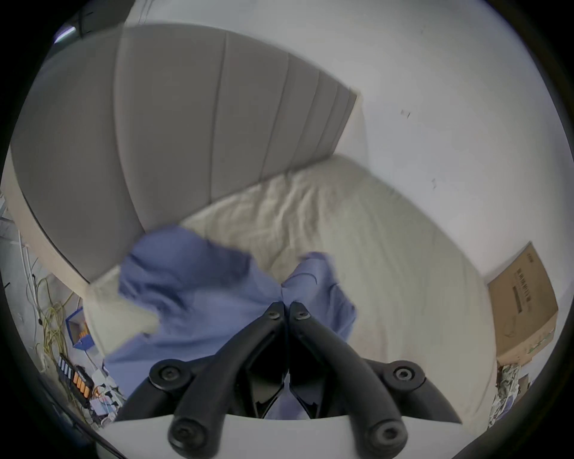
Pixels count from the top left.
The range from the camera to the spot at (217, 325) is 19.5 centimetres.
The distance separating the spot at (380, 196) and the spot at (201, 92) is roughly 72.8 centimetres.
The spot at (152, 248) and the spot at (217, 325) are 16.8 centimetres apart.
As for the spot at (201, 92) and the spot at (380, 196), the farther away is the spot at (380, 196).
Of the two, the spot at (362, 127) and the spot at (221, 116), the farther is the spot at (362, 127).
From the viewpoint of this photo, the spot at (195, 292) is 21.2 centimetres away.
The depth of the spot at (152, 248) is 22.6 centimetres.
